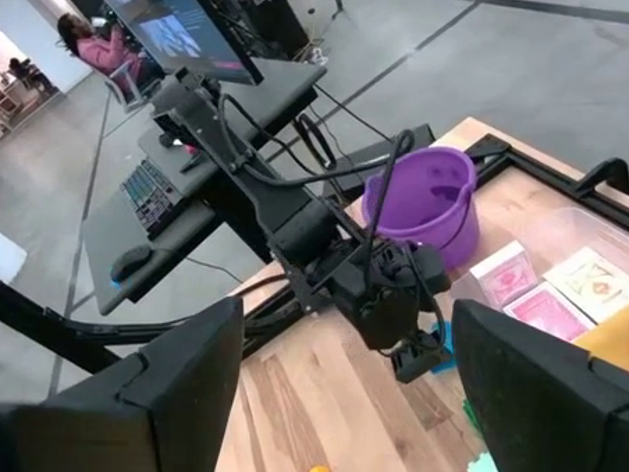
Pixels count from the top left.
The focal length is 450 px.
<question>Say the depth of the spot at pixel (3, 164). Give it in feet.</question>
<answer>18.4 feet.</answer>
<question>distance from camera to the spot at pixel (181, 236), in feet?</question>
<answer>3.5 feet.</answer>
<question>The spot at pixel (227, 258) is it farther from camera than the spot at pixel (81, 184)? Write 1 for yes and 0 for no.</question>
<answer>0</answer>
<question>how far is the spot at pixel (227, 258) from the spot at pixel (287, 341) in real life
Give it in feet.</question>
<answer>6.2 feet.</answer>
